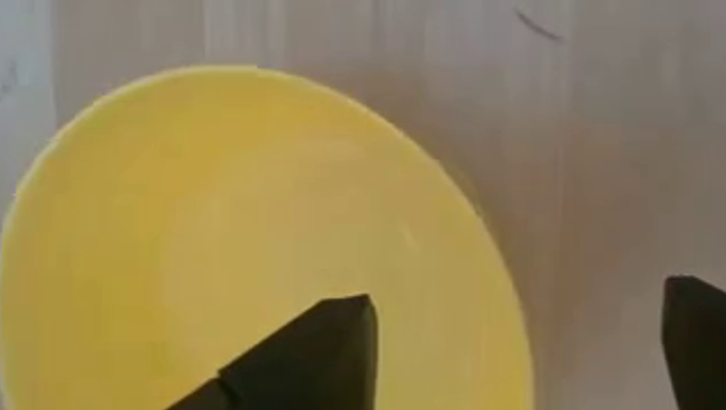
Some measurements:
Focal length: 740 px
Camera-to-point at (531, 183) range (centimetres)?
=> About 16.8 cm.
How far is the point at (242, 320) from where the picture was taken (centimetres)?
=> About 20.0 cm.
what is distance of the point at (522, 21) to the camera
In centimetres, please.
=> About 16.2 cm.
i need the depth for the point at (344, 171)
In centimetres, please.
=> About 18.2 cm.
The point at (28, 395) — depth (centimetres)?
=> About 17.8 cm.
Along the viewing direction, how far away is the point at (46, 174) (centimetres)?
=> About 16.7 cm.
How far away from the viewer does the point at (576, 133) sit (centimetres)?
=> About 16.2 cm.
